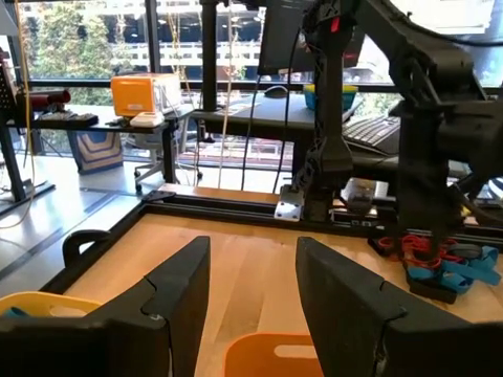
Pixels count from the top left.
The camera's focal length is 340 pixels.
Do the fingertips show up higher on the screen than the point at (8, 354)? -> yes
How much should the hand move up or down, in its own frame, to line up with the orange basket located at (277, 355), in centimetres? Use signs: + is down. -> 20.1
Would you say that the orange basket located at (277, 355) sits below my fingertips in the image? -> yes
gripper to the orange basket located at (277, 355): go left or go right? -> right
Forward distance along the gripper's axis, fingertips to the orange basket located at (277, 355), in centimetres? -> 15.3
